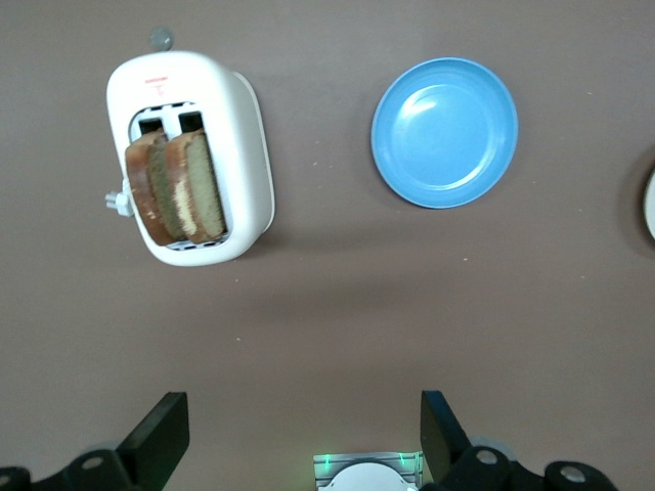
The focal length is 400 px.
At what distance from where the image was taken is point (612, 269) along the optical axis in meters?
0.61

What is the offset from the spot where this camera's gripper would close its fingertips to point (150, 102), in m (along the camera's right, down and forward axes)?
(-0.169, -0.209, 0.229)

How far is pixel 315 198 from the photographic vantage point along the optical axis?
581 millimetres

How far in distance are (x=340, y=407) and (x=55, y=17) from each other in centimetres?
70.4

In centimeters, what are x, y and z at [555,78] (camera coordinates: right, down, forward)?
(30.8, -23.6, 54.0)

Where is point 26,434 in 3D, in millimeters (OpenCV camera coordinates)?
(-530, 321, 684)

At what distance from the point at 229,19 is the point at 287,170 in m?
0.21

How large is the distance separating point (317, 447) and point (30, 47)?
0.74m

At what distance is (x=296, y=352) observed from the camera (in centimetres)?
64.6

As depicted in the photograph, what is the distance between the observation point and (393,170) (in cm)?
55.8

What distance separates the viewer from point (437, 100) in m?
0.54

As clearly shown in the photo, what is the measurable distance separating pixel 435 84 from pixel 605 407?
615mm

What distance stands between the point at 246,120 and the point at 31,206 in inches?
14.90

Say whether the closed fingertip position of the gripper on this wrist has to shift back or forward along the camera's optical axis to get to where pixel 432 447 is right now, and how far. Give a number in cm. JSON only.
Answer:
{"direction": "back", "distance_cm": 3.1}

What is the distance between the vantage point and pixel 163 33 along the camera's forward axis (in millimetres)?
403

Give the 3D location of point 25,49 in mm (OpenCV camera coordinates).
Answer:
(-408, -267, 526)

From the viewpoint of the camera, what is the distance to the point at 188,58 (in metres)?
0.39

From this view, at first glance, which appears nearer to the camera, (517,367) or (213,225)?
(213,225)

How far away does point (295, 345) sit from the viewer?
64.3 cm

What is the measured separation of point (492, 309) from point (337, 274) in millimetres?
255

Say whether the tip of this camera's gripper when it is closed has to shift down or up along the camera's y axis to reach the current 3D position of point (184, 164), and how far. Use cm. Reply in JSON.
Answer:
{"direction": "up", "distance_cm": 13.8}

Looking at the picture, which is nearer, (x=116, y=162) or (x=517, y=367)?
(x=116, y=162)

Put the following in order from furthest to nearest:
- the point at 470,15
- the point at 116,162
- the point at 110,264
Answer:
1. the point at 110,264
2. the point at 116,162
3. the point at 470,15

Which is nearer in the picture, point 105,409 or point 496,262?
point 496,262

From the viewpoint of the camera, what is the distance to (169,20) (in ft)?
1.70

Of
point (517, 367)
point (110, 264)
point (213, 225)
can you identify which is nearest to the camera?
point (213, 225)

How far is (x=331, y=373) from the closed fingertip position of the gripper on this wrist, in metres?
0.51
